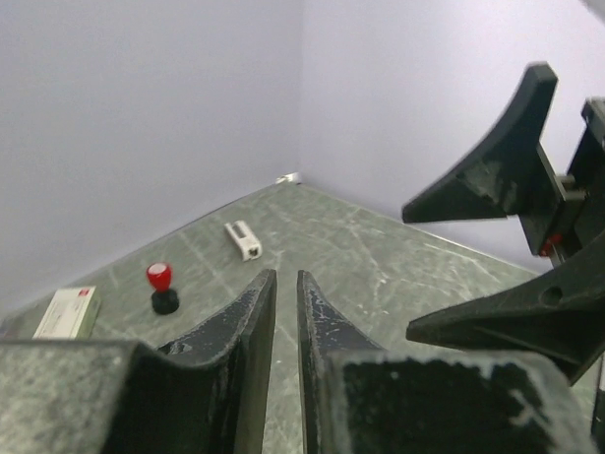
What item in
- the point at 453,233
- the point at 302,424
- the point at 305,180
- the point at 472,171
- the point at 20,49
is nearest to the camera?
the point at 472,171

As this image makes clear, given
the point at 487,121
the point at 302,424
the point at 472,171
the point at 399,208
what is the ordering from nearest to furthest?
the point at 472,171, the point at 302,424, the point at 487,121, the point at 399,208

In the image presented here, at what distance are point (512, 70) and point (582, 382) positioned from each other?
1.598 ft

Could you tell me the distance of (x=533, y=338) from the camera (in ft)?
0.582

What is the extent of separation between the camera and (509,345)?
0.185m

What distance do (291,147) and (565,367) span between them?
0.862 metres

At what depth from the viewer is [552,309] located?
153 mm

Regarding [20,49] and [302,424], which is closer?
[302,424]

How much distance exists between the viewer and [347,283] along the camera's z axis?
25.70 inches

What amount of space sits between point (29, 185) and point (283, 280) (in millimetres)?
406

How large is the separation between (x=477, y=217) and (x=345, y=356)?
260 millimetres

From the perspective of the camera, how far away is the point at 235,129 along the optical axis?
0.819 meters

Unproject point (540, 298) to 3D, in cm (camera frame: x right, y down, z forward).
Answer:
(9.8, 3.0, 15.7)

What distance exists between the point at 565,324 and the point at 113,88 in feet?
2.111

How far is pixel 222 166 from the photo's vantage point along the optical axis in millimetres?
831

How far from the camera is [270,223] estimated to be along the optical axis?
807 millimetres

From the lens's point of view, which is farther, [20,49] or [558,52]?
[558,52]

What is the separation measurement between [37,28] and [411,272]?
2.156 ft

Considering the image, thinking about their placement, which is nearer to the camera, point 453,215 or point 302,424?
point 453,215

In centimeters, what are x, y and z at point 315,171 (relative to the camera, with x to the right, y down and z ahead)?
(3.3, -14.1, 99.5)

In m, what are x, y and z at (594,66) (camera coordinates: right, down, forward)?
(0.437, -0.240, 0.575)

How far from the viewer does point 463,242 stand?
814 mm

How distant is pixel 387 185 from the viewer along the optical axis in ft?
2.883
